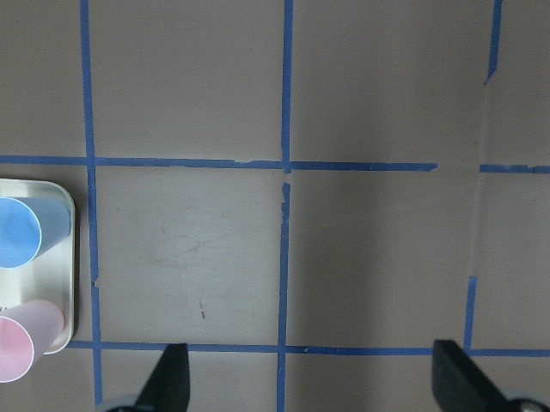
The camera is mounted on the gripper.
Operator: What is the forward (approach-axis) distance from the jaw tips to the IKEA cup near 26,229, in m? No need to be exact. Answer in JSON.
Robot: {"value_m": 0.32}
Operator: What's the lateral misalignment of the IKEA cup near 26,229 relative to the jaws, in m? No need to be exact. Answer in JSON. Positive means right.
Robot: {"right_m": -0.32}
